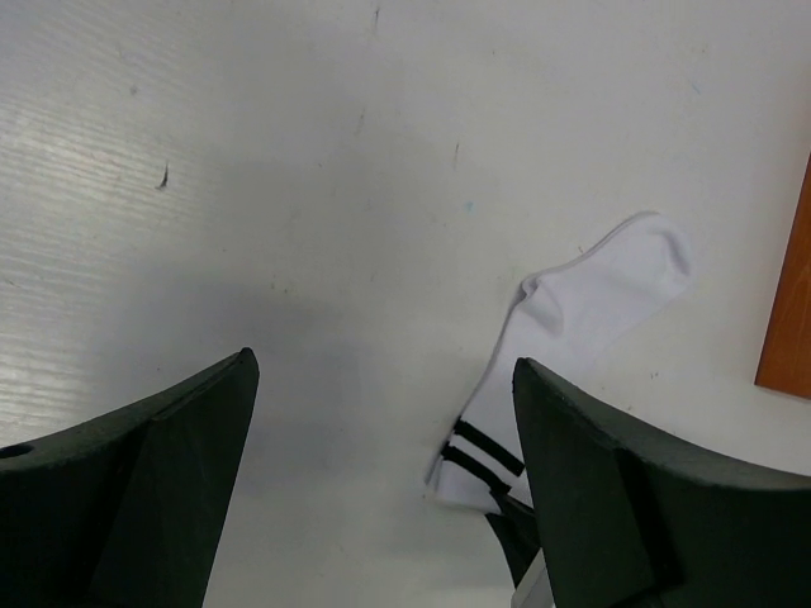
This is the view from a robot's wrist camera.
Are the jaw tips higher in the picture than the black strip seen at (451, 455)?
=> yes
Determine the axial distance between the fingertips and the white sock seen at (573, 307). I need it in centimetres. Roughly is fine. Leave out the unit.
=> 15
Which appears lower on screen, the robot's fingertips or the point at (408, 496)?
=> the point at (408, 496)
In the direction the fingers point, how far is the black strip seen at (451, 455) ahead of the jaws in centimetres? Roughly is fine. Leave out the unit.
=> 5
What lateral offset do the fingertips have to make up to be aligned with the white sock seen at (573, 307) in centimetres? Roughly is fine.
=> right by 13
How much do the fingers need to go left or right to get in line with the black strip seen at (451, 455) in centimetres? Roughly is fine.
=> right by 4
